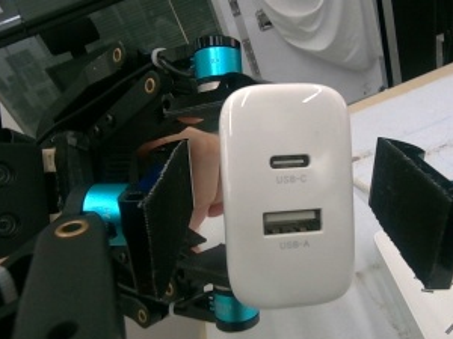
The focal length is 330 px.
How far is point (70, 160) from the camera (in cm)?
13.1
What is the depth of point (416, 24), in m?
1.701
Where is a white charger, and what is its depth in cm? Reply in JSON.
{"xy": [284, 121], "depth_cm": 6.9}
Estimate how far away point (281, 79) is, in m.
1.838
